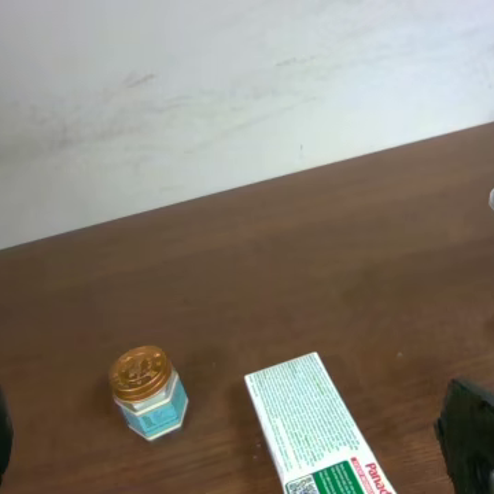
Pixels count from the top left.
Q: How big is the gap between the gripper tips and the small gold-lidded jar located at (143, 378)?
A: 20 centimetres.
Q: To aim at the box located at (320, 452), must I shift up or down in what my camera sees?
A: Down.
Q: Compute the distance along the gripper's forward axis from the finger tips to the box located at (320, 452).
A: 9 centimetres.
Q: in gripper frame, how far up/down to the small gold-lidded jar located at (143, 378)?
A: Down by 12 centimetres.
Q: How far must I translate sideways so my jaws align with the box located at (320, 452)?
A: Right by 5 centimetres.
